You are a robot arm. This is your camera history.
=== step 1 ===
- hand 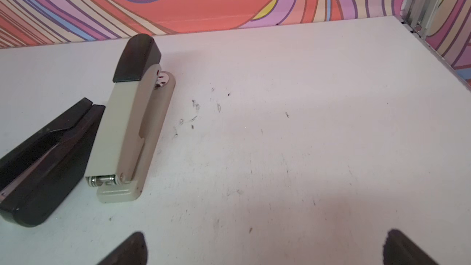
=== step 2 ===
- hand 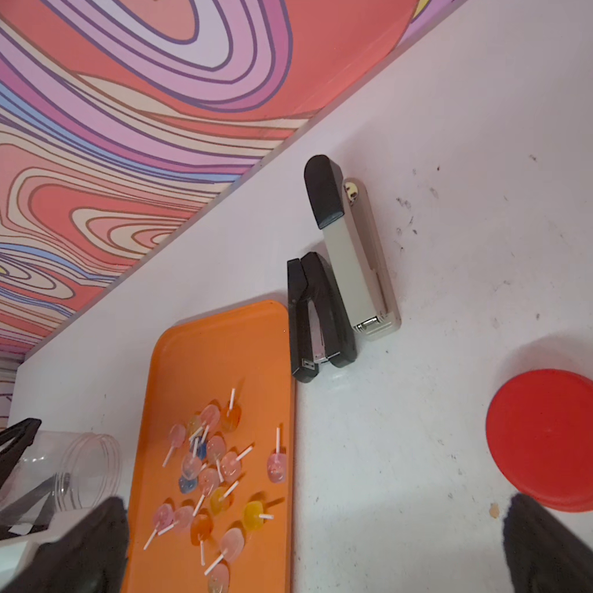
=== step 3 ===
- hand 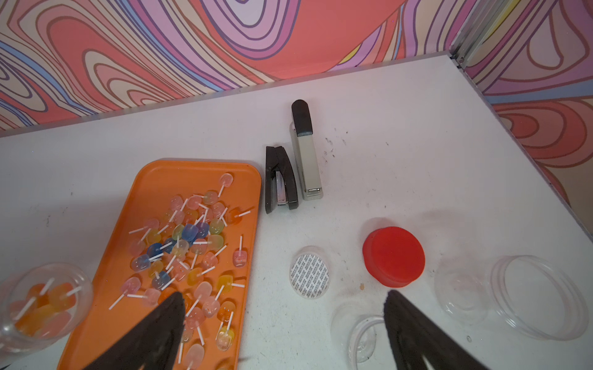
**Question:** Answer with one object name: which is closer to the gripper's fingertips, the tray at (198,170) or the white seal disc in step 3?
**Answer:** white seal disc

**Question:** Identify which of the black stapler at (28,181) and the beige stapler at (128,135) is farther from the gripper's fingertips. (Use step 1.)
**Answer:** black stapler

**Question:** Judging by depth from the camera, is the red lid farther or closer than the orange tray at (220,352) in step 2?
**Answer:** closer

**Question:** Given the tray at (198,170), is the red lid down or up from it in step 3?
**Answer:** down

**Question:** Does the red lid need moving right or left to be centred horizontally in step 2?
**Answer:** left

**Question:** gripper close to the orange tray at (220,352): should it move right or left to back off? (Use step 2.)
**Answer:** right

